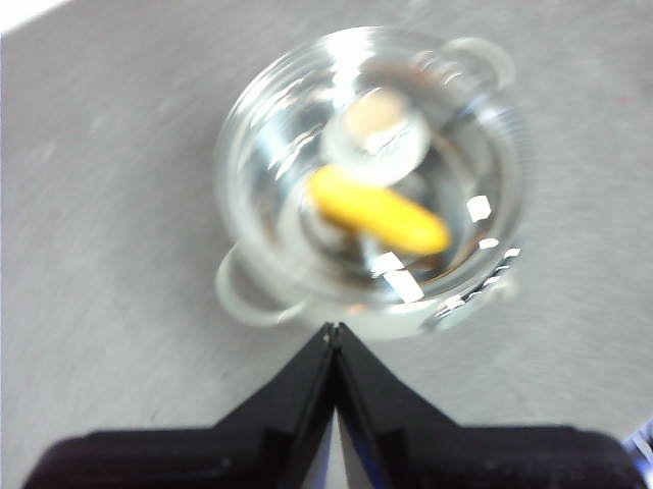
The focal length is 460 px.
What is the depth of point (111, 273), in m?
0.488
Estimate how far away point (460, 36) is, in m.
0.563
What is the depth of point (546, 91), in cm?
52.9
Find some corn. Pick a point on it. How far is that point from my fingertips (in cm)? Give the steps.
Where the fingertips would meet: pixel (333, 338), depth ~ 13.3 cm
Corn: pixel (359, 206), depth ~ 38.8 cm
Forward = object depth - fingertip depth = 38.8 - 13.3 = 25.5 cm
Right of the fingertips ~ 2.1 cm
Down from the fingertips ~ -6.0 cm
Straight-line distance = sqrt(forward**2 + right**2 + down**2) = sqrt(25.5**2 + 2.1**2 + (-6.0)**2) = 26.3 cm
